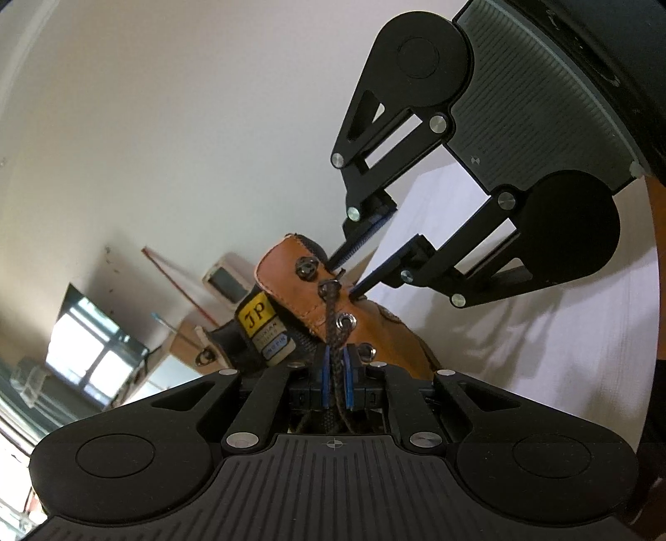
Question: How much distance separates the camera from point 192,79?
Answer: 1.23 m.

Question: How much distance separates the camera from point 423,311?
Answer: 0.32 m.

Question: How much distance separates the camera from point 280,114?
Answer: 1.38 m.

